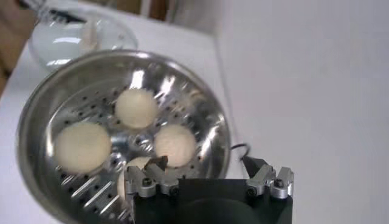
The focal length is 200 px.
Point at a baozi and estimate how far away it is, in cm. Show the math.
Location: (137, 108)
Edge pixels: (115, 108), (158, 108)
Span in the image = 158 − 115 = 43 px
Real span ≈ 7.6 cm
Distance = focal length × real span / span in the image = 200 × 7.6 / 43 = 35.3 cm
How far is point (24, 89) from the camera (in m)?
0.478
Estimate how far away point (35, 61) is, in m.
0.525
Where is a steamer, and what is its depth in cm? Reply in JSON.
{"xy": [40, 112], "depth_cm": 28.3}
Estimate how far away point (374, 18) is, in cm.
29.7
